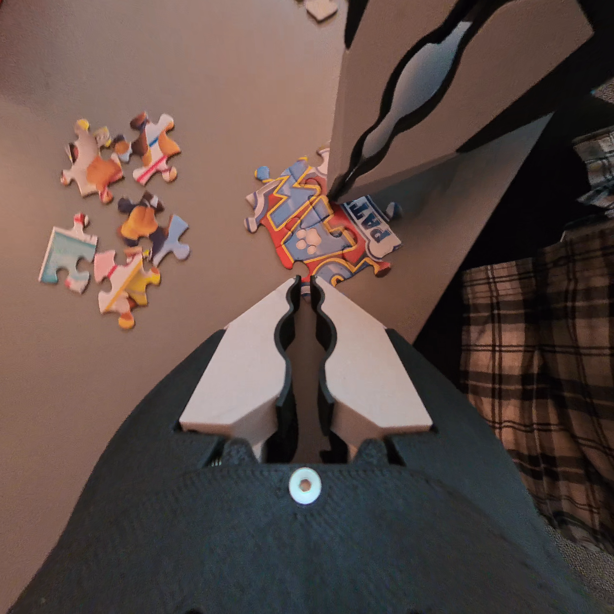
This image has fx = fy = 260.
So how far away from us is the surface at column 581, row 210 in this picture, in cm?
About 24.3 centimeters from the camera.
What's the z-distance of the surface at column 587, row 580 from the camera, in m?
Approximately 0.760 meters.
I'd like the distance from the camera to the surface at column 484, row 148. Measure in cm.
14.8 centimeters or so.
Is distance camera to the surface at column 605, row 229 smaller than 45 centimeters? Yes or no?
Yes
